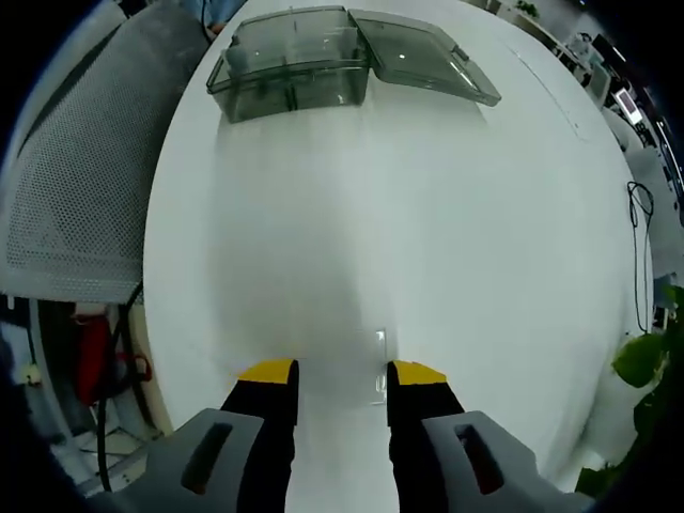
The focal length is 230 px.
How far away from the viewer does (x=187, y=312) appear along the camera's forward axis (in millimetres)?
122

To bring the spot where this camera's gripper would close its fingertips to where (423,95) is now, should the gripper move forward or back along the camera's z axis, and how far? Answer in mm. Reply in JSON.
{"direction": "forward", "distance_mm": 26}

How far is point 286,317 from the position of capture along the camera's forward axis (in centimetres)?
12.3

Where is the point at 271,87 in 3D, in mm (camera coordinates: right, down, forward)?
(-47, -115, 111)

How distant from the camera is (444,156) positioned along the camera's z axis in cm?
14.1

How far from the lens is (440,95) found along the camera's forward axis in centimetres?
15.3

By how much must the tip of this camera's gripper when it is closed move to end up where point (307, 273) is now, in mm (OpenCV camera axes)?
(-24, -55, 2)

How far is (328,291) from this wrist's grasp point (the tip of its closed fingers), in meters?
0.047

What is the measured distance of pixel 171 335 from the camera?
0.119 meters

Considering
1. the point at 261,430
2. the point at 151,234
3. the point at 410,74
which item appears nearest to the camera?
the point at 261,430

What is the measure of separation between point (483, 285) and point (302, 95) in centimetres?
17.9

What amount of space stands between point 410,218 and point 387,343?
0.250 ft

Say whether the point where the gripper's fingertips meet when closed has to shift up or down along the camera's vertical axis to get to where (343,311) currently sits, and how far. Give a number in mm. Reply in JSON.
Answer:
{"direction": "up", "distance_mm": 34}

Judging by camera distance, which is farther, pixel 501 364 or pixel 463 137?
pixel 463 137

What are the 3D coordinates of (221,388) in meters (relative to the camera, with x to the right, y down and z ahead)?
(-0.079, 0.083, 0.115)

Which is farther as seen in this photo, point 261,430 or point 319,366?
point 319,366

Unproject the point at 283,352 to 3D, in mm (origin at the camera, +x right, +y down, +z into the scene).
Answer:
(-34, 52, 120)

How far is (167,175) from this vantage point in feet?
0.451

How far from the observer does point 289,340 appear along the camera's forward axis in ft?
0.398

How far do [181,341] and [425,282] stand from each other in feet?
0.543

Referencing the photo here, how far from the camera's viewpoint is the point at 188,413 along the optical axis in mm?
110

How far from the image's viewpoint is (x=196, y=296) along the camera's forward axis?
0.124 metres

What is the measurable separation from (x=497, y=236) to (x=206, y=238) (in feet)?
0.654

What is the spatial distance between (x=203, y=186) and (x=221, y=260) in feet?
0.197

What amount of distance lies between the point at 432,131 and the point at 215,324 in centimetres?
20.6

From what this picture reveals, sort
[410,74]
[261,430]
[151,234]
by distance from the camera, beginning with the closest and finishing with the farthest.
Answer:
[261,430], [410,74], [151,234]

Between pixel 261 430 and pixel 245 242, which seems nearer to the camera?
pixel 261 430
